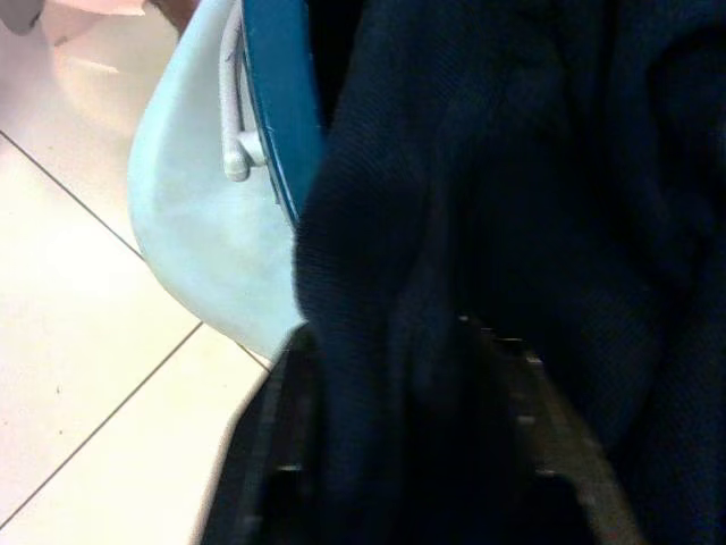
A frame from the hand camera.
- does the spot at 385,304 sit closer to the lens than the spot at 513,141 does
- Yes
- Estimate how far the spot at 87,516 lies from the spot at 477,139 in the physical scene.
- Roughly 0.851 m
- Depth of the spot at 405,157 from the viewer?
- Roughly 0.088 m
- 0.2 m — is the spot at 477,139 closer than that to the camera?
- Yes
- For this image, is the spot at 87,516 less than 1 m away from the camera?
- Yes
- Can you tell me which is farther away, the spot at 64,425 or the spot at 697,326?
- The spot at 64,425
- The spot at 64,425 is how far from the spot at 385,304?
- Roughly 0.813 m
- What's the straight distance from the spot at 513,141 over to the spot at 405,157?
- Roughly 0.042 m
